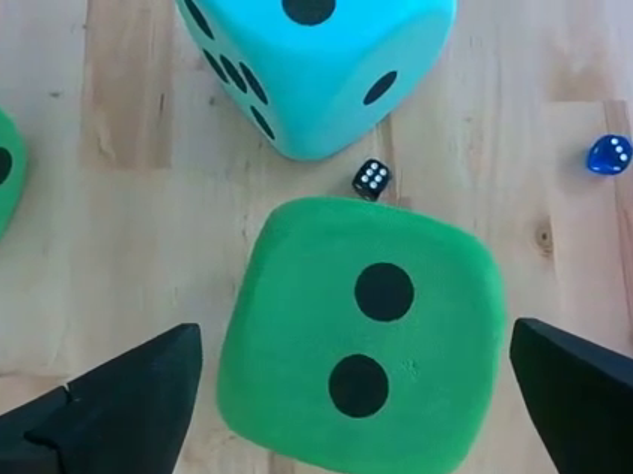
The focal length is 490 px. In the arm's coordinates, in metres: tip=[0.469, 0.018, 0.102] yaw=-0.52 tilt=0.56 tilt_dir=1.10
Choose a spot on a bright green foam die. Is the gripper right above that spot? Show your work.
Bright green foam die: pixel (365, 335)
Going straight down, the gripper lands at: (364, 354)
Error right in the picture ~ 0.000 m
Error up in the picture ~ 0.006 m
Picture right, in the arm's axes = (cos(yaw), sin(yaw)) = (cos(-0.52), sin(-0.52)) = (0.868, -0.497)
Picture up, in the arm's axes = (-sin(yaw), cos(yaw)) = (0.497, 0.868)
Move = error right * picture right + error up * picture up = 0.000 * (0.868, -0.497) + 0.006 * (0.497, 0.868) = (0.003, 0.005) m
New position = tip + move = (0.469, 0.018) + (0.003, 0.005) = (0.472, 0.023) m
Distance to move = sqrt(0.003**2 + 0.005**2) = 0.006 m
Lined up (within 0.02 m)? 0.006 < 0.02, so yes
